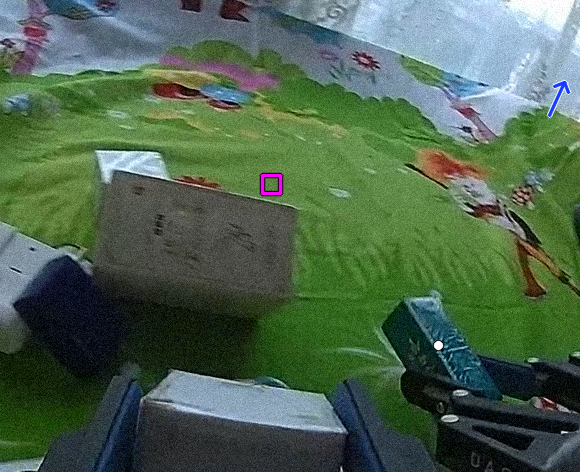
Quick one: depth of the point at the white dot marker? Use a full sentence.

The point at the white dot marker has a depth from the camera of 9.7 inches.

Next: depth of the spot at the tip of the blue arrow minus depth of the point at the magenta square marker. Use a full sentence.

The depth of the spot at the tip of the blue arrow exceeds that of the point at the magenta square marker by 13.8 inches.

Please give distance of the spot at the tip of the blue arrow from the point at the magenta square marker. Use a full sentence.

The real-world distance between the spot at the tip of the blue arrow and the point at the magenta square marker is approximately 25.4 inches.

